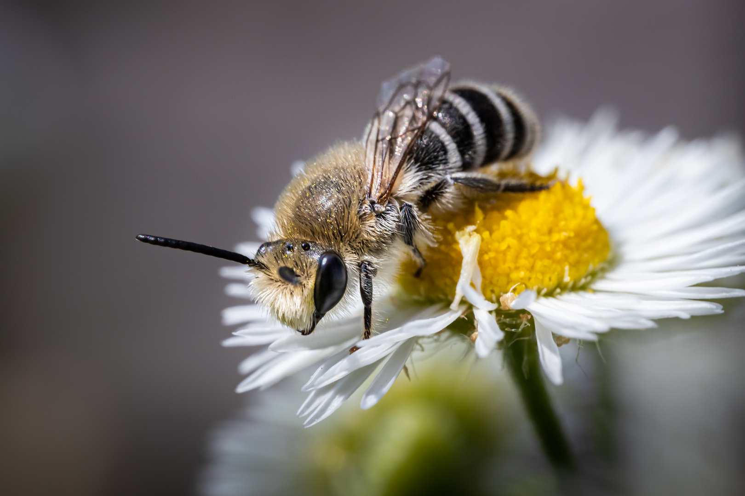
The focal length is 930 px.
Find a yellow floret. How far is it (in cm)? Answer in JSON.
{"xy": [517, 245], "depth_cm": 3.0}
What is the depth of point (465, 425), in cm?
3.9
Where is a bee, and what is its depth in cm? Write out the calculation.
Location: (384, 194)
Edge pixels: (259, 295), (512, 93)
Size in pixels = sqrt((512 - 259)^2 + (295 - 93)^2) = 324 px
Real size ≈ 1.0 cm
Distance = focal length * real size / size in pixels = 930 * 1.0 / 324 = 2.9 cm
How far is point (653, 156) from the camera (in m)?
0.038
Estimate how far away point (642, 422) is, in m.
0.038
